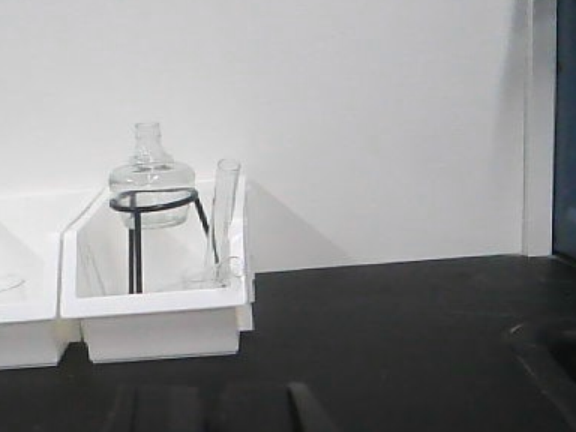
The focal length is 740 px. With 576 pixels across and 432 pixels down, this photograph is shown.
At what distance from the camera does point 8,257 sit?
0.797m

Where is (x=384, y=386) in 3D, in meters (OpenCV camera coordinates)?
(0.072, 0.129, 0.566)

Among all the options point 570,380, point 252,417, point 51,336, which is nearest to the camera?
point 252,417

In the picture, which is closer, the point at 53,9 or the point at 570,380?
the point at 570,380

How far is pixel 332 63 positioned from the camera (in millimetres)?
784

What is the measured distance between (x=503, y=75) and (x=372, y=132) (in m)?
0.141

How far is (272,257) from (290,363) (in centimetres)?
23.7

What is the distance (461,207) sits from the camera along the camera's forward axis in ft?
2.720

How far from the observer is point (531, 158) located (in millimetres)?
813

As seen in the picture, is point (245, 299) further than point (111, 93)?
No

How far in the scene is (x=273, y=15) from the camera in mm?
769

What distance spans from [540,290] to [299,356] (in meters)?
0.259

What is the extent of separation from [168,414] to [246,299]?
1.621 feet

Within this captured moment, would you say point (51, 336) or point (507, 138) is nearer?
point (51, 336)

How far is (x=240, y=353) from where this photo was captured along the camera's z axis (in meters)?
0.632

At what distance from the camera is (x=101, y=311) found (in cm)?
58.9

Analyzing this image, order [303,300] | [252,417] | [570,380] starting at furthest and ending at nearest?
1. [303,300]
2. [570,380]
3. [252,417]

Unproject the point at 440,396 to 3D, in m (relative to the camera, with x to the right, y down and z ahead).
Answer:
(0.109, 0.131, 0.548)

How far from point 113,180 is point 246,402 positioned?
56.8 centimetres

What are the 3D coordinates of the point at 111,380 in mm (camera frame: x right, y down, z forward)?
(-144, 135, 594)

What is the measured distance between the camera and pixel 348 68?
786 mm

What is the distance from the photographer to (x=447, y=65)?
2.597 feet

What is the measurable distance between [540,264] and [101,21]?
51.9 centimetres
